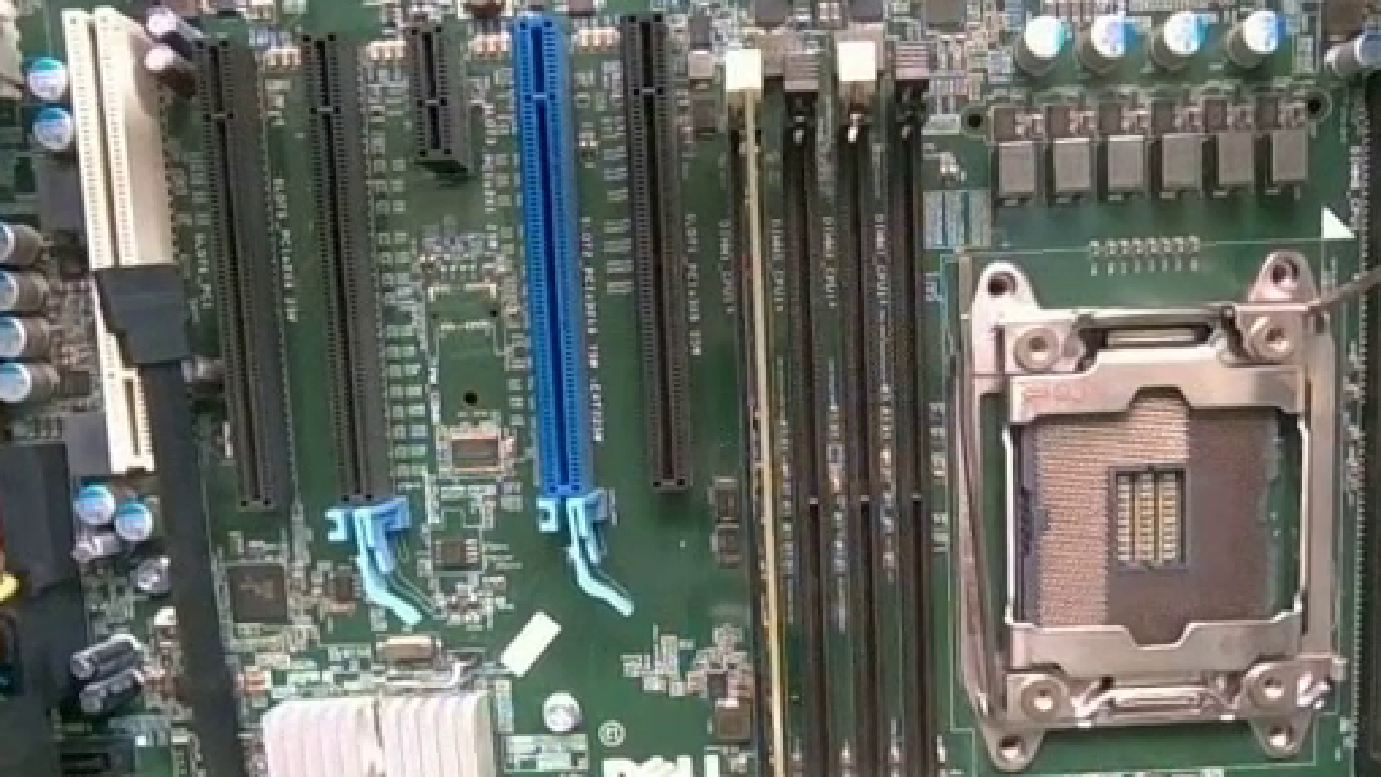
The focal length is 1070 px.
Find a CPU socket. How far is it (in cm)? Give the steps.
Location: (1163, 453)
Endpoints: (1141, 309), (1157, 723)
Apparent size = √((1157 - 1141)² + (723 - 309)²) = 414 px
Physical size ≈ 8.3 cm
Depth = focal length · physical size / apparent size = 1070 · 8.3 / 414 = 21.5 cm
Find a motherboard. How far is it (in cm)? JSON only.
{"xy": [773, 385], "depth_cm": 21.2}
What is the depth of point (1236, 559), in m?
0.21
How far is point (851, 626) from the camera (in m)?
0.22
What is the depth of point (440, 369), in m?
0.21
